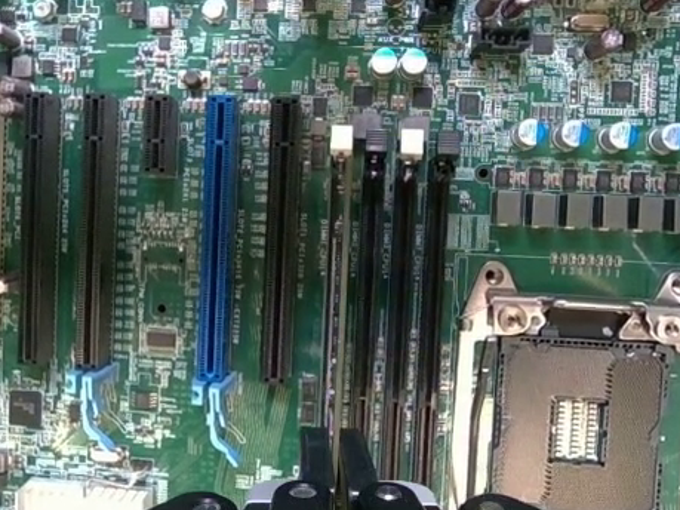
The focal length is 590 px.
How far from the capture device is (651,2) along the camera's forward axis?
18.0cm

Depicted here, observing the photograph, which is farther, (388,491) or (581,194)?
(581,194)

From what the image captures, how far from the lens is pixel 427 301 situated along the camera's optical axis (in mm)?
189

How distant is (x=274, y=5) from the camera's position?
7.29 inches

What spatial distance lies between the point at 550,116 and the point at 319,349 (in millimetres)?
104

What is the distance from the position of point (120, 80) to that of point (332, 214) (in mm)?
84

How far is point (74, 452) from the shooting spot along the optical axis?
19.6cm

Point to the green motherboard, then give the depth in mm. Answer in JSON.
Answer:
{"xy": [168, 294], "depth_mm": 192}

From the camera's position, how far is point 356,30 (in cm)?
18.6

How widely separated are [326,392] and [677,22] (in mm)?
159

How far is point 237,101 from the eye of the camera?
0.603ft

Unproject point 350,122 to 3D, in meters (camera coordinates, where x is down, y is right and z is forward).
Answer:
(-0.043, 0.003, 0.187)

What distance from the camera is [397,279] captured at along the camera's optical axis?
0.188m

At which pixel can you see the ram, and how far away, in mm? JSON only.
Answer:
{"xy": [340, 310], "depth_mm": 190}

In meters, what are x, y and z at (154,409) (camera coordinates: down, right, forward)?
(0.052, -0.063, 0.195)

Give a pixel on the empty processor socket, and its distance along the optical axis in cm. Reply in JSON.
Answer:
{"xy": [584, 414], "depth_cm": 19.3}

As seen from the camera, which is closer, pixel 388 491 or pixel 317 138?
pixel 388 491

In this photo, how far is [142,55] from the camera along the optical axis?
0.186m

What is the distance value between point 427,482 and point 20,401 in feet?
0.459

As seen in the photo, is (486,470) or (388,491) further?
(486,470)
